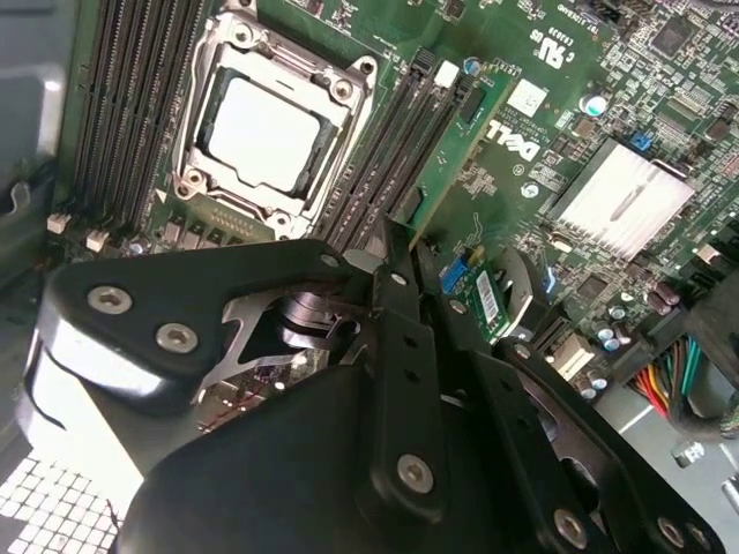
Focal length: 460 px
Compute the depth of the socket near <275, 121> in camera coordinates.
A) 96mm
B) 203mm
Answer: B)
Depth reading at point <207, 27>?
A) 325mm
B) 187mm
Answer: B)
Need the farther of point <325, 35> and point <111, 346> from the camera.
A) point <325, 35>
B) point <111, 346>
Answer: A)
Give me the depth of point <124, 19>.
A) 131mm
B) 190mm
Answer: B)
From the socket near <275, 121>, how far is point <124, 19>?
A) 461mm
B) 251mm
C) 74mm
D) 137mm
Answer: C)
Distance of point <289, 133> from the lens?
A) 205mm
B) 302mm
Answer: A)
